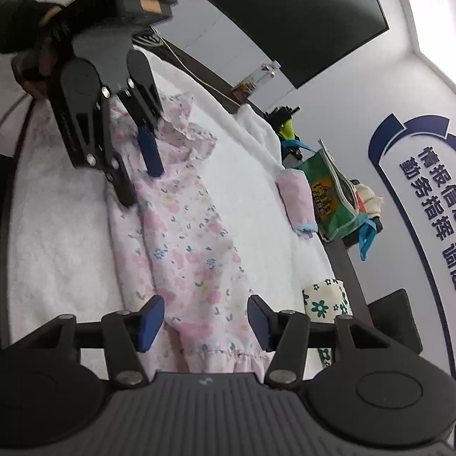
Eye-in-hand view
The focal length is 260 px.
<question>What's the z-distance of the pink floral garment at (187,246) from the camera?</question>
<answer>26.6 centimeters</answer>
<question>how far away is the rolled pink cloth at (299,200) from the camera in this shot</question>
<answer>58.3 centimeters</answer>
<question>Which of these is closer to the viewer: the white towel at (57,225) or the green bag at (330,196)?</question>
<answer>The white towel</answer>
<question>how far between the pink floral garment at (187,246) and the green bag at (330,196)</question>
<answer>62.5 centimeters</answer>
